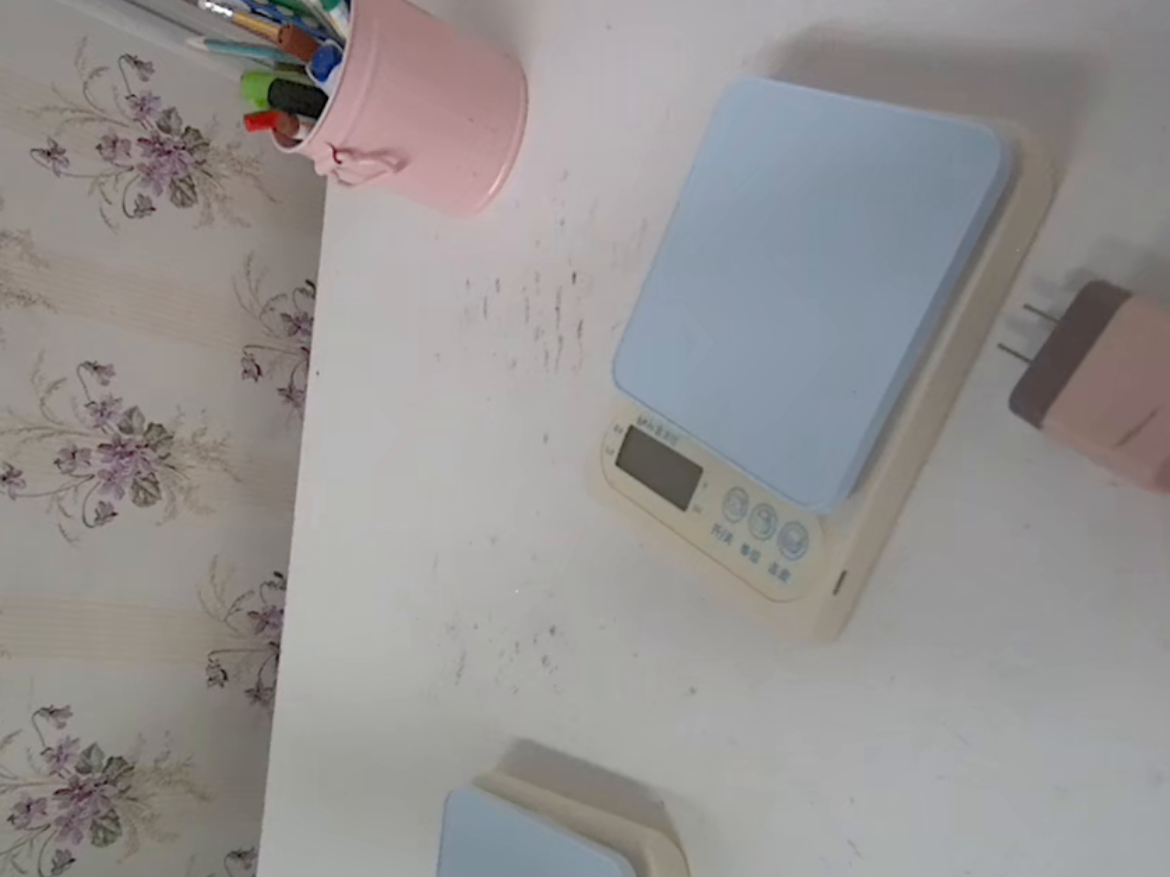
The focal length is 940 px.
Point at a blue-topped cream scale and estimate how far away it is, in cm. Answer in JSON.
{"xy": [857, 217], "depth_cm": 32.0}
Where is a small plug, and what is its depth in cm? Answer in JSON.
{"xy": [1127, 386], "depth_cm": 25.7}
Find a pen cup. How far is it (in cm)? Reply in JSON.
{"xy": [420, 130], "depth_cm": 49.9}
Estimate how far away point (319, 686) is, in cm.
63.7
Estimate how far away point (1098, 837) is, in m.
0.272
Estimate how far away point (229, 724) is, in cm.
74.1
